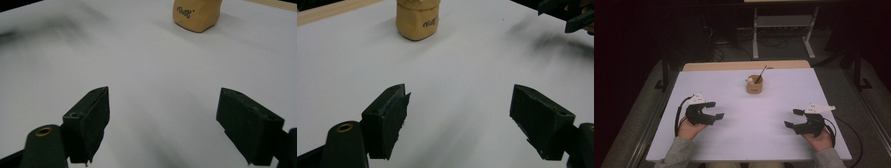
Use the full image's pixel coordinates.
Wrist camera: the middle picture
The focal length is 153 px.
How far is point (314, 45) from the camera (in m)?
0.253
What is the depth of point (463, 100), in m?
0.224
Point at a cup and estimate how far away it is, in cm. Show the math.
Location: (417, 21)
Edges: (395, 20), (437, 20)
Span in the image = 437 - 395 = 42 px
Actual span: about 7.9 cm
Distance = focal length * actual span / span in the image = 153 * 7.9 / 42 = 28.8 cm
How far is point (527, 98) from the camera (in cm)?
8.4
